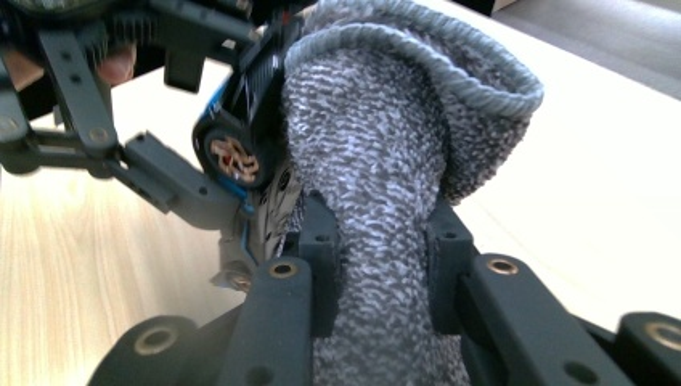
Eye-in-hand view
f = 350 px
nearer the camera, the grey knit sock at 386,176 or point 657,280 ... The grey knit sock at 386,176.
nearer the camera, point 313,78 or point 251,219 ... Point 313,78.
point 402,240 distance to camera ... 8 centimetres.
